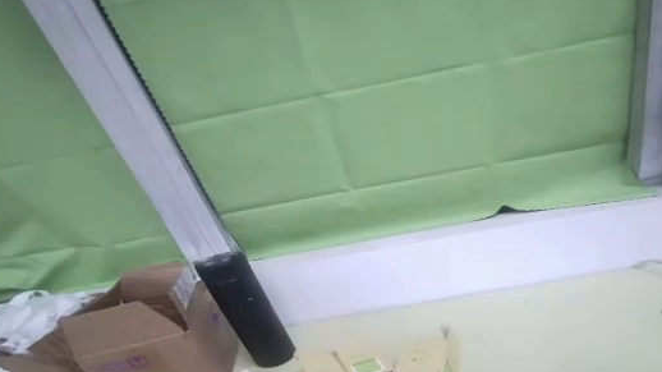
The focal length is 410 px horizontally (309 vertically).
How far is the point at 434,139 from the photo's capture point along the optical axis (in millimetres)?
682

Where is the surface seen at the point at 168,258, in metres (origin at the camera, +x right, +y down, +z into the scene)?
(-0.301, 0.179, 0.767)

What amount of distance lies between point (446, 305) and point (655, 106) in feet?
1.648

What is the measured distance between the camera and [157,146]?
0.661 meters

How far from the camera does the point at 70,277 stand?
32.42 inches

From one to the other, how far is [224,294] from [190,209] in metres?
0.235

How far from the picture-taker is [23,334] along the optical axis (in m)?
0.550

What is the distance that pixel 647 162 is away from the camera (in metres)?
0.652

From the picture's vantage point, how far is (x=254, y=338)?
20.82 inches

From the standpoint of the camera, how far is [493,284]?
65.0 cm

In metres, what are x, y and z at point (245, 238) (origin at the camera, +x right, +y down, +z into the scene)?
(-0.155, 0.127, 0.750)

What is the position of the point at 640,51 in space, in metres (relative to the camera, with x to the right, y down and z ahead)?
(0.438, -0.244, 0.629)

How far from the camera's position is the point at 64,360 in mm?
513

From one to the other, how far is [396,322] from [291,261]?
0.218 m

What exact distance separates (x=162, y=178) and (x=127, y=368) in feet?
1.200

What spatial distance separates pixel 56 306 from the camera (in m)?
0.569
